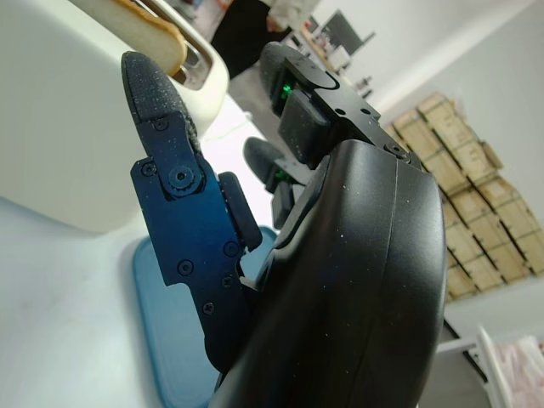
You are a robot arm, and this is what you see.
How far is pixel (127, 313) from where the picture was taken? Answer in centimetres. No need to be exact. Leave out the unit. 22
